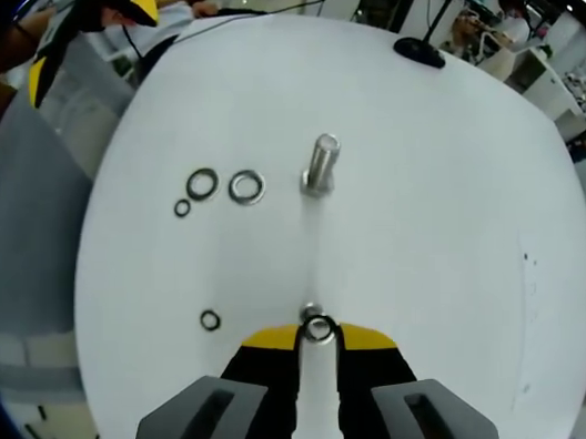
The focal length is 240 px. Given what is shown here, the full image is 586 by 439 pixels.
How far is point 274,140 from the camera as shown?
0.24 m

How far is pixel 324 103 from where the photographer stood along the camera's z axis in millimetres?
258

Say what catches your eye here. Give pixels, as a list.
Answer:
- small washer (320, 330)

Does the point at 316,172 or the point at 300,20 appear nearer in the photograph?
the point at 316,172

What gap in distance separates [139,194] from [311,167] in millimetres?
181

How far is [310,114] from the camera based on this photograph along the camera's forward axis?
25.0 centimetres

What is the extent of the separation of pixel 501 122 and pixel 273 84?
43.2 cm

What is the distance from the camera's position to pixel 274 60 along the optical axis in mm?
284

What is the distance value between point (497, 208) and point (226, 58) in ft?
1.47

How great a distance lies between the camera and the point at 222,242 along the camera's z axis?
0.20 m

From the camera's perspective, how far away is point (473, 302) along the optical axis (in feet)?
0.63

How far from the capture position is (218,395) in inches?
2.05

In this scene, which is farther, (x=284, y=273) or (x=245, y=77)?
(x=245, y=77)

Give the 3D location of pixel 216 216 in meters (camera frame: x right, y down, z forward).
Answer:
(-0.069, -0.003, 0.208)

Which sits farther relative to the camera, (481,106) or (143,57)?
(143,57)

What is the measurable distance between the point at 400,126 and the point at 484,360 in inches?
12.21

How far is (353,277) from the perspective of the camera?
196 millimetres

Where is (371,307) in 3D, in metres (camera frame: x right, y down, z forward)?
(0.068, 0.078, 0.188)
